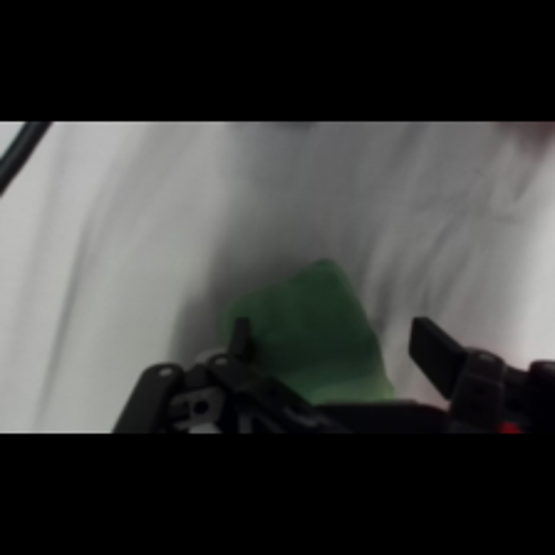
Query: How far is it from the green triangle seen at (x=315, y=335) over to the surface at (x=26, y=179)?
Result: 17.6 centimeters
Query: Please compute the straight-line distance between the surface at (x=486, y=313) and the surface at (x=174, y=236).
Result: 20.5 centimeters
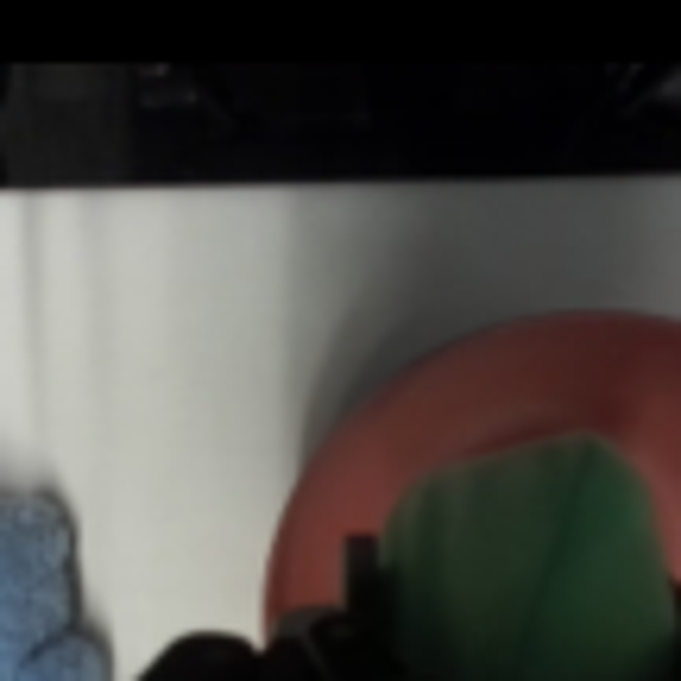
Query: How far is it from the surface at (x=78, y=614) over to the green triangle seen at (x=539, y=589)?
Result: 21.0 centimeters
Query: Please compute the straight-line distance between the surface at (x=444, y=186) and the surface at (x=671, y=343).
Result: 9.2 centimeters
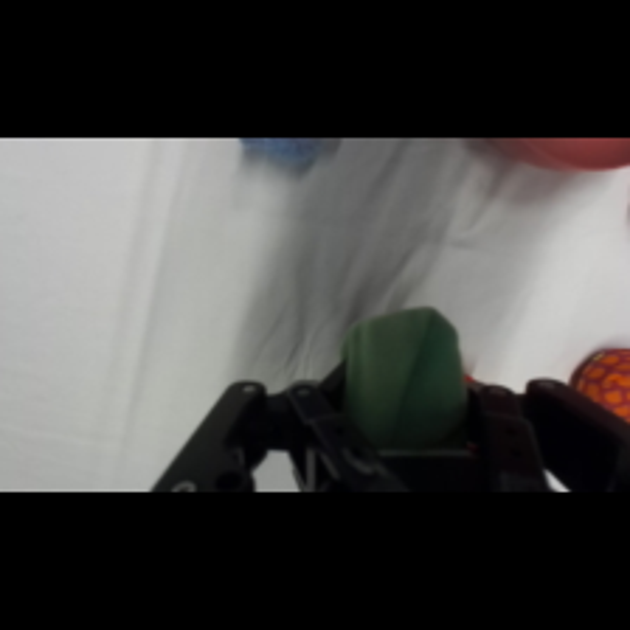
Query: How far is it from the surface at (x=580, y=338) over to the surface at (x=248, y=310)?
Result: 30.3 centimeters
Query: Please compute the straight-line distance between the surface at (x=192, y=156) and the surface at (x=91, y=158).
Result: 7.7 centimeters
